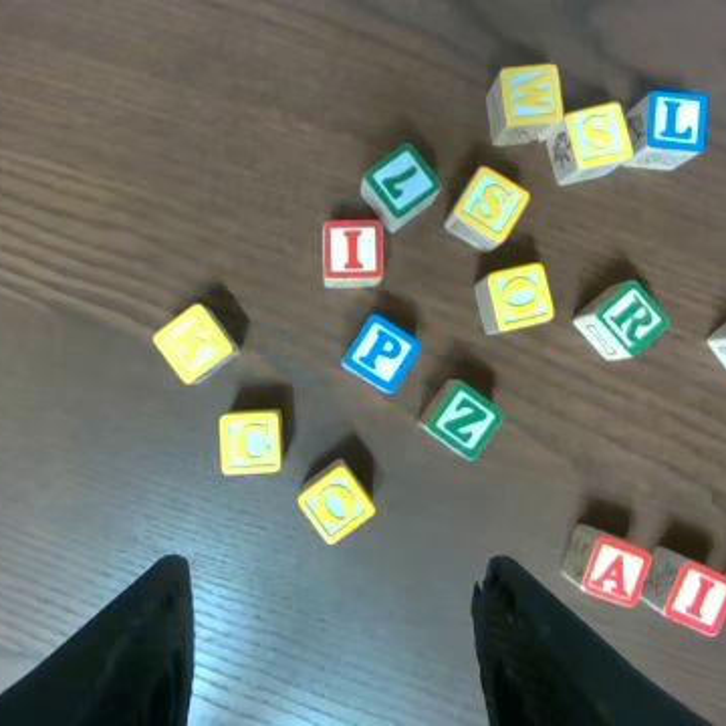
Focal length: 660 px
(1) Do you know how far the fingertips are from the green block at (460, 420)? A rough figure will do. Don't use digits.
Solution: Twenty-four centimetres.
(2) Compared with the jaws, is the blue block at (380, 355) on the left or the right?
Solution: Right.
(3) Horizontally speaking, is the yellow block at (251, 426) right of the tool tip?
Solution: No.
(4) How much approach distance remains between the fingertips and the yellow block at (251, 426)? A rough figure will do. Don't use digits.
Solution: Twenty-one centimetres.
